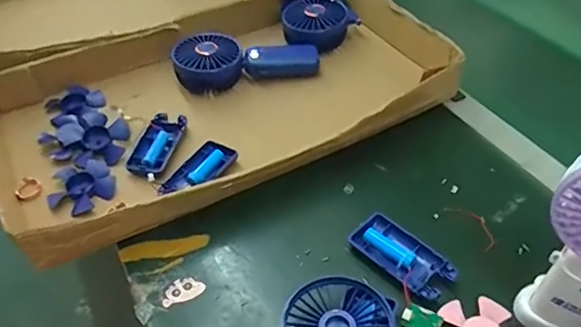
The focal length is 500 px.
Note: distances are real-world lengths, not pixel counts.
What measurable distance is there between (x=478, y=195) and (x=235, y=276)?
10.07 inches

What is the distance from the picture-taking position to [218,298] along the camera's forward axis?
0.436 metres

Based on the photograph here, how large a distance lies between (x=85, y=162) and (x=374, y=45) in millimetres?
401

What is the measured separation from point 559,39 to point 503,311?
65.7cm

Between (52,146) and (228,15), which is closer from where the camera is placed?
(52,146)

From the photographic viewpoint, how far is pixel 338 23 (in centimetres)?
67.6

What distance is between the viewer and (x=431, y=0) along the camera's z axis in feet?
3.015

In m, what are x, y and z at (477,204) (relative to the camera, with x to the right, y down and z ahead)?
(0.184, 0.042, 0.499)

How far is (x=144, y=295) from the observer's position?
43.5cm

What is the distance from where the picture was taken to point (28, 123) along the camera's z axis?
0.630 metres

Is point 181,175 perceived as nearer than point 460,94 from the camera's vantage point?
Yes

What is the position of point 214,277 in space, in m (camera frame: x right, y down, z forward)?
(-0.070, 0.105, 0.447)

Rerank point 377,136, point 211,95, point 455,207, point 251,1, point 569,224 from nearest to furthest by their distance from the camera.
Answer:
point 569,224
point 455,207
point 377,136
point 211,95
point 251,1

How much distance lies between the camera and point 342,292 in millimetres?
410

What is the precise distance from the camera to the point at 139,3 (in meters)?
0.948

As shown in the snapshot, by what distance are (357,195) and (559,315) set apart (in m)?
0.205

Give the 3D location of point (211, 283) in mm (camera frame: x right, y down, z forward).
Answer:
(-72, 110, 444)

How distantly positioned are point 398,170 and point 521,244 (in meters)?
0.139

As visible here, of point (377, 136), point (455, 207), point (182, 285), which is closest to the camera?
point (182, 285)

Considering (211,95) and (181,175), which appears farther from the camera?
(211,95)

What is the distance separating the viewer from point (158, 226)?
19.16 inches

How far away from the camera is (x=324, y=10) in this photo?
0.683 meters

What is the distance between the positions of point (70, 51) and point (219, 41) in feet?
0.623
